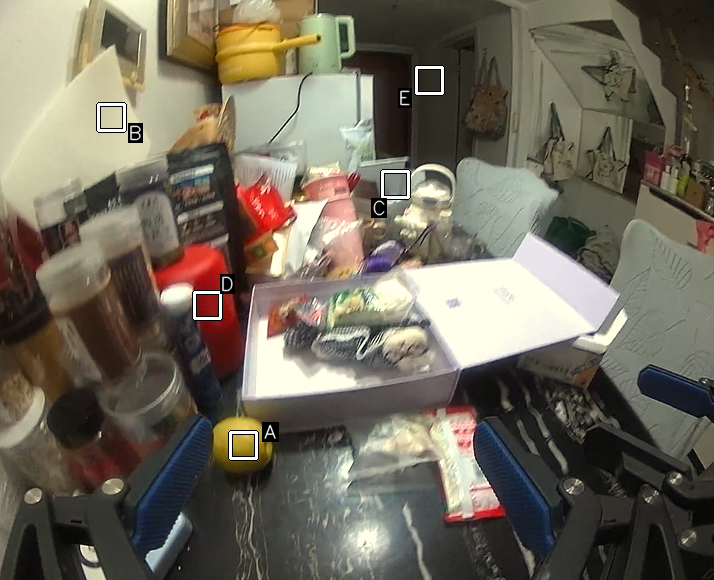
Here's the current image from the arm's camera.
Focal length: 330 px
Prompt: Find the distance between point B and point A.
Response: approximately 54.2 centimetres

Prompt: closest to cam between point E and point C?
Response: point C

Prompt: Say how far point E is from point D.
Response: approximately 380.8 centimetres

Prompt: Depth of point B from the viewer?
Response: approximately 36.4 centimetres

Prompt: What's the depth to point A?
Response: approximately 24.6 centimetres

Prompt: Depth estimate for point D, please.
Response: approximately 32.5 centimetres

